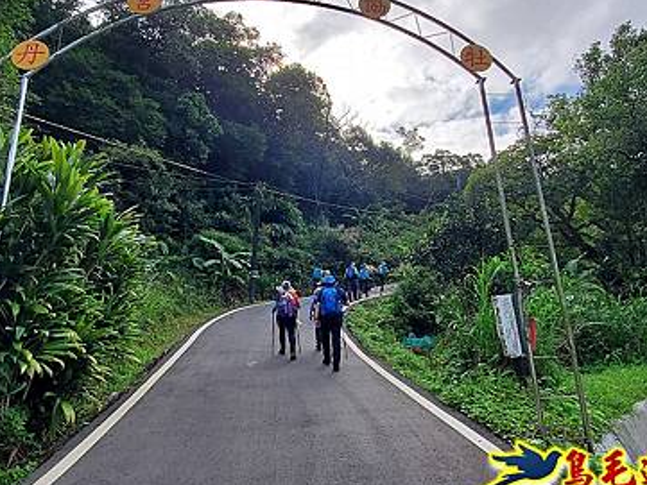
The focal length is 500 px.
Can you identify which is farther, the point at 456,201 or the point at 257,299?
the point at 257,299

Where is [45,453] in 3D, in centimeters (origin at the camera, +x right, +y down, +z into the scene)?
(-266, 202, 473)

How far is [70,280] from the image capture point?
4.79 meters

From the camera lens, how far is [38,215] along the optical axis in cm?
462

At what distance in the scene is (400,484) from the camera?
13.2ft

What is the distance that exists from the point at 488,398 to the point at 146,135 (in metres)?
22.5

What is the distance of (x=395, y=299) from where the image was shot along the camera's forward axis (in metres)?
15.1

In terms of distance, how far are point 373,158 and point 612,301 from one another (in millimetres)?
38408

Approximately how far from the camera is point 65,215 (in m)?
4.70

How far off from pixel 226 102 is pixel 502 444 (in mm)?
32080

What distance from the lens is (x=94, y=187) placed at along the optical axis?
18.3 feet

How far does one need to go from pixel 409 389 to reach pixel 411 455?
2618 mm

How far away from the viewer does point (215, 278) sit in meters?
22.5

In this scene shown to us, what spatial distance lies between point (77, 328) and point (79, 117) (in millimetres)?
20920

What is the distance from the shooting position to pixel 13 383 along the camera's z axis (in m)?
4.60

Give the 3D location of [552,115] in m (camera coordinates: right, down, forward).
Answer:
(9.92, -5.54, 22.35)

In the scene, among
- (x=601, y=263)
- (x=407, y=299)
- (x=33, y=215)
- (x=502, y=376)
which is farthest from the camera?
(x=601, y=263)

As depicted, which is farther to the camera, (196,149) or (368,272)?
(196,149)

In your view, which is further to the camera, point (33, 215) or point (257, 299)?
point (257, 299)

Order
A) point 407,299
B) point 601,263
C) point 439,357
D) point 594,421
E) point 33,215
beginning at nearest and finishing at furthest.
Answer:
point 33,215
point 594,421
point 439,357
point 407,299
point 601,263

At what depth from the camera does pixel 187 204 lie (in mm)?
26015

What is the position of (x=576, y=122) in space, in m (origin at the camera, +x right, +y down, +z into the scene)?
(9.41, -4.50, 19.29)

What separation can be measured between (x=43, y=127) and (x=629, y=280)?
2388 centimetres
